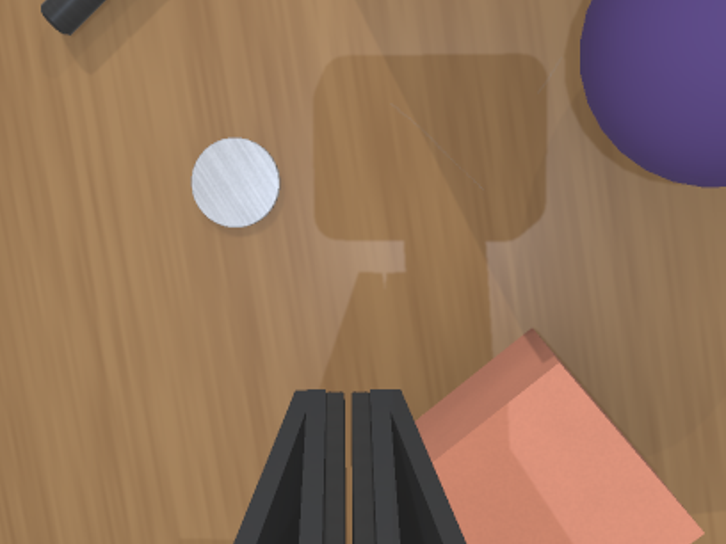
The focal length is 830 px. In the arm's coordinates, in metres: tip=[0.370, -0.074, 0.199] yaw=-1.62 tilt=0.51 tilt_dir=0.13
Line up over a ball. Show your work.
Ball: at (693, 57)
Going straight down, the gripper lands at: (395, 305)
Offset right in the image ≈ 0.056 m
Offset up in the image ≈ 0.051 m
Image right, in the arm's axes = (cos(yaw), sin(yaw)) = (cos(-1.62), sin(-1.62)) = (-0.049, -0.999)
Image up, in the arm's axes = (-sin(yaw), cos(yaw)) = (0.999, -0.049)
Move = offset right × image right + offset up × image up = 0.056 × (-0.049, -0.999) + 0.051 × (0.999, -0.049) = (0.048, -0.058) m
New position = tip + move = (0.370, -0.074) + (0.048, -0.058) = (0.418, -0.132) m
Length of the move = √(0.048² + (-0.058)²) = 0.075 m
Lined up before the move (within 0.02 m)? 0.075 ≥ 0.02, so no
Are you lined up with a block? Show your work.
Block: at (548, 489)
Going straight down, the gripper lands at: (395, 305)
Offset right in the image ≈ 0.033 m
Offset up in the image ≈ -0.031 m
Image right, in the arm's axes = (cos(yaw), sin(yaw)) = (cos(-1.62), sin(-1.62)) = (-0.049, -0.999)
Image up, in the arm's axes = (-sin(yaw), cos(yaw)) = (0.999, -0.049)
Move = offset right × image right + offset up × image up = 0.033 × (-0.049, -0.999) + (-0.031) × (0.999, -0.049) = (-0.033, -0.031) m
New position = tip + move = (0.370, -0.074) + (-0.033, -0.031) = (0.337, -0.105) m
Length of the move = √((-0.033)² + (-0.031)²) = 0.045 m
Lined up (within 0.02 m)? 0.045 ≥ 0.02, so no
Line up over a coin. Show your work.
Coin: at (235, 182)
Going straight down, the gripper lands at: (395, 305)
Offset right in the image ≈ -0.040 m
Offset up in the image ≈ 0.031 m
Image right, in the arm's axes = (cos(yaw), sin(yaw)) = (cos(-1.62), sin(-1.62)) = (-0.049, -0.999)
Image up, in the arm's axes = (-sin(yaw), cos(yaw)) = (0.999, -0.049)
Move = offset right × image right + offset up × image up = -0.040 × (-0.049, -0.999) + 0.031 × (0.999, -0.049) = (0.033, 0.038) m
New position = tip + move = (0.370, -0.074) + (0.033, 0.038) = (0.403, -0.036) m
Length of the move = √(0.033² + 0.038²) = 0.050 m
Lined up before the move (within 0.02 m)? 0.050 ≥ 0.02, so no
